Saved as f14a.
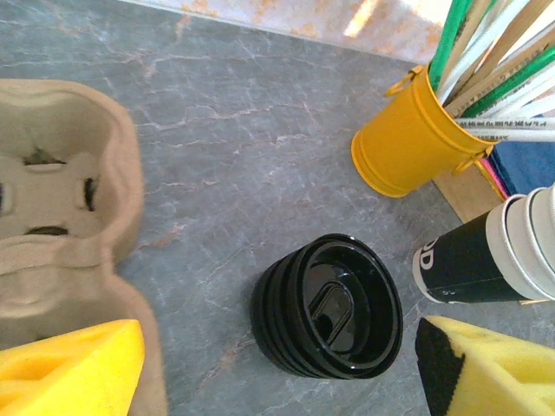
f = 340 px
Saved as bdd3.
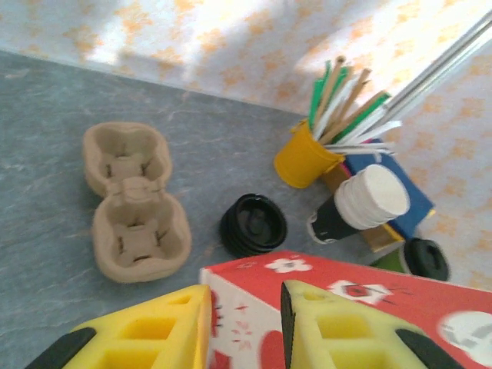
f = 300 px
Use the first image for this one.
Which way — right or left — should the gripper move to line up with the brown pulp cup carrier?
Left
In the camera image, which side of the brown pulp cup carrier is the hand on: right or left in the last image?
Right
